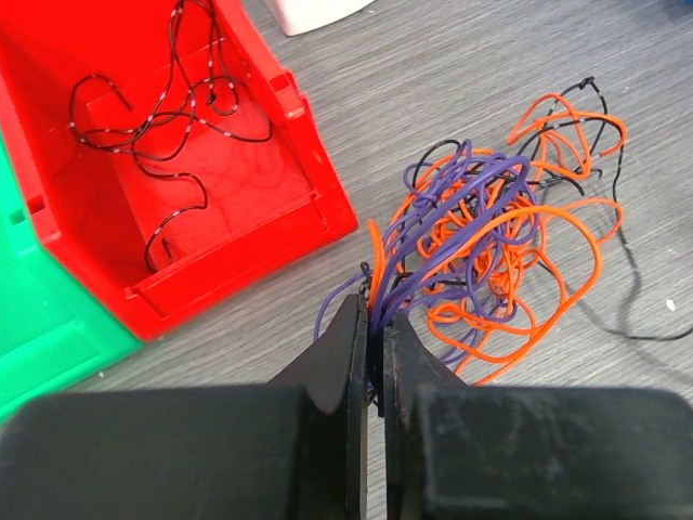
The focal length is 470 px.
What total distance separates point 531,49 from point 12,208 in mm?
288

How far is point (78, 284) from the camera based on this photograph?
0.692 feet

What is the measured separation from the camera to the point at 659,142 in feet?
0.839

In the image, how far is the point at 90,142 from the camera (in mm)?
260

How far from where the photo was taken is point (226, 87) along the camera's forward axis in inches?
11.84

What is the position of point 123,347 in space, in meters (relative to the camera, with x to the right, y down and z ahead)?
(-0.104, 0.041, 0.230)

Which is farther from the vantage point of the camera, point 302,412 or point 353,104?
point 353,104

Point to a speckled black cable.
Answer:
(161, 109)

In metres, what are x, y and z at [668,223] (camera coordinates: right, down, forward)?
(0.178, -0.020, 0.242)

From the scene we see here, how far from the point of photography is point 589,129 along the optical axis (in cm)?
26.3

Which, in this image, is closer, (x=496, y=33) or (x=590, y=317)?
(x=590, y=317)

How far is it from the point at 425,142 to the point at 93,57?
0.198 meters

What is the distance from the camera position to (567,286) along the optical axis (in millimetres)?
241

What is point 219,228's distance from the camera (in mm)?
274

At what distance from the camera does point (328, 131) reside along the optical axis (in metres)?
0.285

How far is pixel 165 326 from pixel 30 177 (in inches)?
3.32

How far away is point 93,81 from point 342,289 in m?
0.197

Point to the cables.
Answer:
(481, 232)

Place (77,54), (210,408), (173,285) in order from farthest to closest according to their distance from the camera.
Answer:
(77,54)
(173,285)
(210,408)
